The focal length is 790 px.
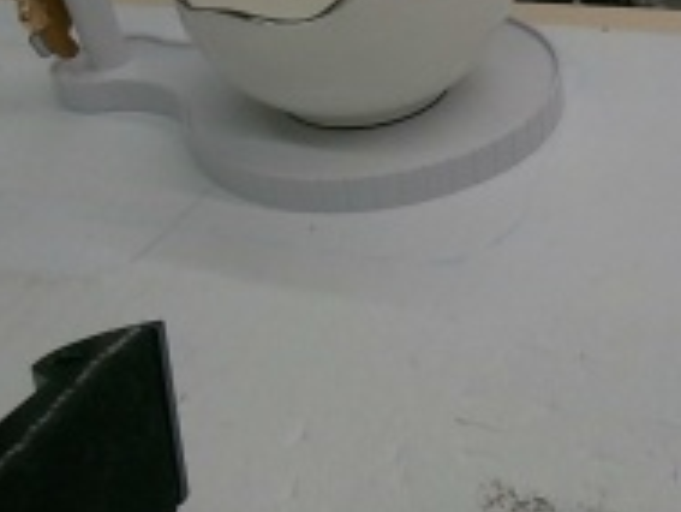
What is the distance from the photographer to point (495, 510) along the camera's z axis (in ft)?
0.62

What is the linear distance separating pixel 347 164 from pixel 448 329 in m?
0.09

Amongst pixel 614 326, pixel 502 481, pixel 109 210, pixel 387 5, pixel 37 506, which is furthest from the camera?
pixel 109 210

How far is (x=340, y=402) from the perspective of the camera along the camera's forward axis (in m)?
0.23

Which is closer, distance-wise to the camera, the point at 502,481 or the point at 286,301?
the point at 502,481

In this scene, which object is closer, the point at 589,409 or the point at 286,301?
the point at 589,409

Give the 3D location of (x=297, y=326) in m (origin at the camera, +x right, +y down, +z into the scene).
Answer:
(-0.013, 0.023, 0.258)

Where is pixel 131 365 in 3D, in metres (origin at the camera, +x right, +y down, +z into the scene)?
(-0.021, 0.011, 0.084)

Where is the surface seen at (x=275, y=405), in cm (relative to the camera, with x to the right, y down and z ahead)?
(-1.8, 4.4, 23.2)

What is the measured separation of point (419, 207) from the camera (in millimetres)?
299

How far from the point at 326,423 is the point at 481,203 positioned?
0.11 metres

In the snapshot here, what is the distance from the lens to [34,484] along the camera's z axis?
68 mm

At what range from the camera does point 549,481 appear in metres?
0.19

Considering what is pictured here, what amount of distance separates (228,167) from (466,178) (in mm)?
94

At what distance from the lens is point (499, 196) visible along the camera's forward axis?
296 millimetres

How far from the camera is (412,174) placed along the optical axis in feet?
0.97

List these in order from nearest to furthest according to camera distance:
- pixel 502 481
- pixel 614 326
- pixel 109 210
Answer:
pixel 502 481, pixel 614 326, pixel 109 210

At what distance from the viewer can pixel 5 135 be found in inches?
15.95

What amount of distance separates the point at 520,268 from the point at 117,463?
0.657ft

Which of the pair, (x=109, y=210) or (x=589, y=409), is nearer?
(x=589, y=409)

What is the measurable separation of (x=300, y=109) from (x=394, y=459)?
0.15m

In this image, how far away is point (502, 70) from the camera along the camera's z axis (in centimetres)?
34.5

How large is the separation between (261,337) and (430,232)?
0.240 ft
